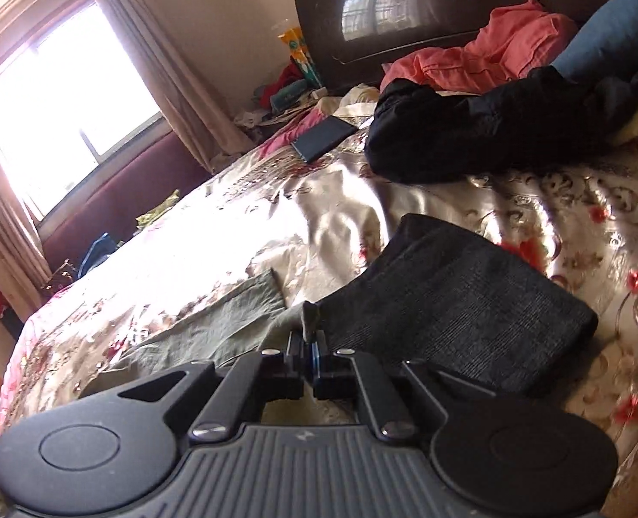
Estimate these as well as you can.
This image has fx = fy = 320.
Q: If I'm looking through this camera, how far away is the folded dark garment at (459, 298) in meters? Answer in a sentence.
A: In camera coordinates, the folded dark garment at (459, 298) has a depth of 0.25 meters.
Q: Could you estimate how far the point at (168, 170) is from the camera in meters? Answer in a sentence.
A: The z-distance from the camera to the point at (168, 170) is 1.99 meters.
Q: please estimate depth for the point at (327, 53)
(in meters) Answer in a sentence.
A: From the viewpoint of this photo, the point at (327, 53) is 1.22 meters away.
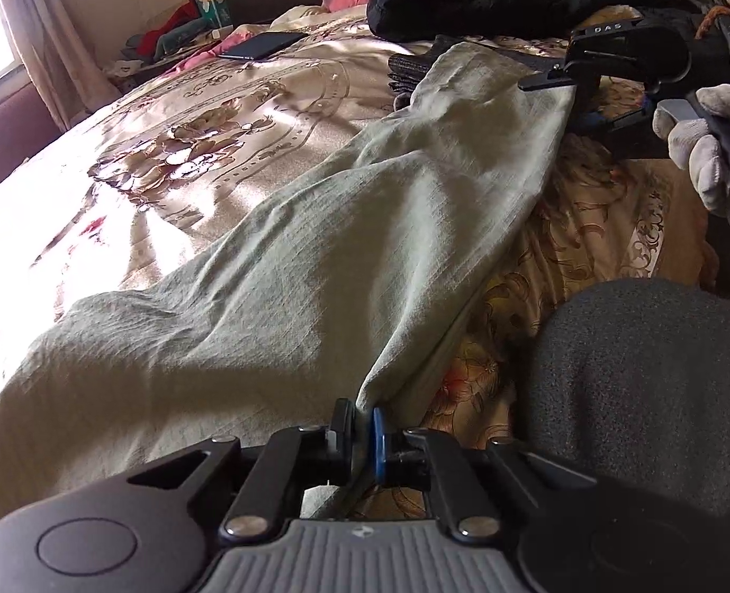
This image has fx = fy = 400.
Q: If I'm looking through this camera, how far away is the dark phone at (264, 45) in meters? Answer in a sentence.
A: In camera coordinates, the dark phone at (264, 45) has a depth of 0.84 meters.
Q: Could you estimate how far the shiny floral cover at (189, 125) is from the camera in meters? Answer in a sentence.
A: The z-distance from the camera to the shiny floral cover at (189, 125) is 0.45 meters.
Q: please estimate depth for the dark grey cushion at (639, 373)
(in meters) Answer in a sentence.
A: From the viewpoint of this photo, the dark grey cushion at (639, 373) is 0.13 meters away.
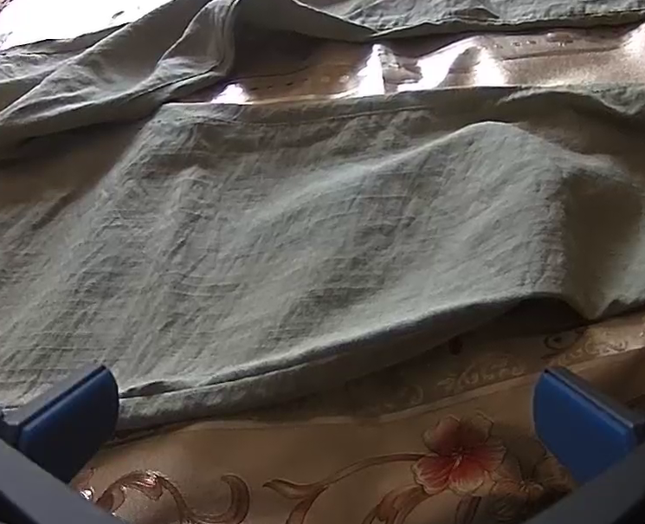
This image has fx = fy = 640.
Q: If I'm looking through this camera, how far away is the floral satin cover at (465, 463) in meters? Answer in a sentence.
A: In camera coordinates, the floral satin cover at (465, 463) has a depth of 0.20 meters.
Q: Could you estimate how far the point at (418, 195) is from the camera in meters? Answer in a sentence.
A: The z-distance from the camera to the point at (418, 195) is 0.27 meters.
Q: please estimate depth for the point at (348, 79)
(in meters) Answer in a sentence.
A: From the viewpoint of this photo, the point at (348, 79) is 0.36 meters away.
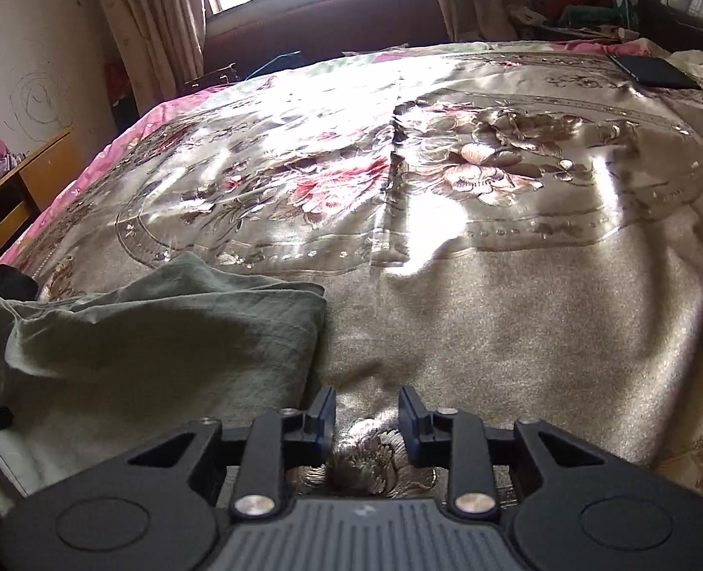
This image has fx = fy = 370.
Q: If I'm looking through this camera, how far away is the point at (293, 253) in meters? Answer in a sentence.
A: In camera coordinates, the point at (293, 253) has a depth of 0.26 meters.
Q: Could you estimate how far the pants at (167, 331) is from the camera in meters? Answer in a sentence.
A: The z-distance from the camera to the pants at (167, 331) is 0.20 meters.
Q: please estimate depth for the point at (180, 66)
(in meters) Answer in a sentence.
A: From the viewpoint of this photo, the point at (180, 66) is 1.82 meters away.
